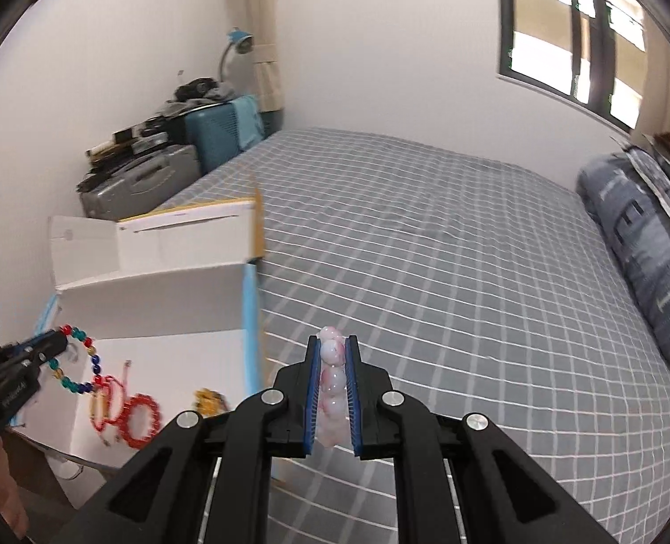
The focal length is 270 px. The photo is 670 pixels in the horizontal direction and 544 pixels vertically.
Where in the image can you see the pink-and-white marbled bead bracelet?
[331,383]

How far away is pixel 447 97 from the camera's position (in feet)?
2.845

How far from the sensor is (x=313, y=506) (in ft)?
0.659

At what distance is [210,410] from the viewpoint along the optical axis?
268mm

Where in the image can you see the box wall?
(251, 326)

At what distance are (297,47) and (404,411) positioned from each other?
1.385 meters

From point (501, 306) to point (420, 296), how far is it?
0.528 ft

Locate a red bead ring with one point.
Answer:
(140, 417)

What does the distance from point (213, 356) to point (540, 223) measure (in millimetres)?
929

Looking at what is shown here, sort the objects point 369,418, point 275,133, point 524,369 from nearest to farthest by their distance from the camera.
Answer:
point 369,418
point 524,369
point 275,133

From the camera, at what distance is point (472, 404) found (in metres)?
0.286

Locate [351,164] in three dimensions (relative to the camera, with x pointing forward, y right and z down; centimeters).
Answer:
(90.9, 5.9, -37.9)

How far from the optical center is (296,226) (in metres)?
0.619

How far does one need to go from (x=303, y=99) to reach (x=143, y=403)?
1299 mm

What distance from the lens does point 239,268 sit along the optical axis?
31.0 centimetres

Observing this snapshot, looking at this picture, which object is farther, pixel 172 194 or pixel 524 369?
pixel 172 194

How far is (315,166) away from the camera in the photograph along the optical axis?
0.905 m

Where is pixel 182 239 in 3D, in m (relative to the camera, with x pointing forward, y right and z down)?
(0.495, -0.313, -0.069)

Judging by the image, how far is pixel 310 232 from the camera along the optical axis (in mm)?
597

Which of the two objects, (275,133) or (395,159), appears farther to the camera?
(275,133)
